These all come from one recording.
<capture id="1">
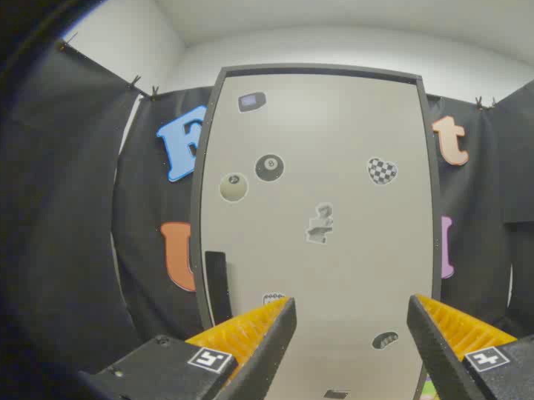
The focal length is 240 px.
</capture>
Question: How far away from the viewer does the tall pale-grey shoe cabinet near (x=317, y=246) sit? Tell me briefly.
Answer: Maybe 33 cm.

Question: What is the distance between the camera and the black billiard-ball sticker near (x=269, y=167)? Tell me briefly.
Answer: Somewhere near 36 cm.

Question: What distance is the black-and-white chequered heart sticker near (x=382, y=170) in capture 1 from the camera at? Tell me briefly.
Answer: It's roughly 34 cm from the lens.

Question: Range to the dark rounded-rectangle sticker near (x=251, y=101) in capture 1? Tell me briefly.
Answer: 39 cm.

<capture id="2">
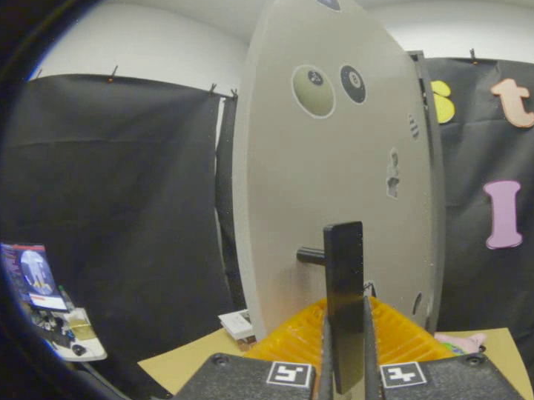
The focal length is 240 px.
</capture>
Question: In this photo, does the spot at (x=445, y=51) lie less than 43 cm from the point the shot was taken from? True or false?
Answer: false

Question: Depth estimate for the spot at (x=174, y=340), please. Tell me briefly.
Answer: It's roughly 88 cm from the lens.

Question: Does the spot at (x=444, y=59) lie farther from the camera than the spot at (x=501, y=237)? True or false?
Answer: true

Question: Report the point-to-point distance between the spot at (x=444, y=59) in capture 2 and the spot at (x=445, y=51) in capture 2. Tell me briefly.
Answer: About 41 cm apart.

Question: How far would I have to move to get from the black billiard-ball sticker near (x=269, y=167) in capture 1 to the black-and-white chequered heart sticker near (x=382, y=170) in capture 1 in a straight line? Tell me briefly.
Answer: 17 cm or so.

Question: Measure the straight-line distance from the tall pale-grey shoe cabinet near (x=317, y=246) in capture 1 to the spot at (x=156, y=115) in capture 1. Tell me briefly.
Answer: Just about 116 cm.

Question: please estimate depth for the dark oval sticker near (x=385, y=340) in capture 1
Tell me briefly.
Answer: I'd say 29 cm.

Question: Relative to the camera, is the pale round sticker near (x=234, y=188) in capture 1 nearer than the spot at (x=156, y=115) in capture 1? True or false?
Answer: true

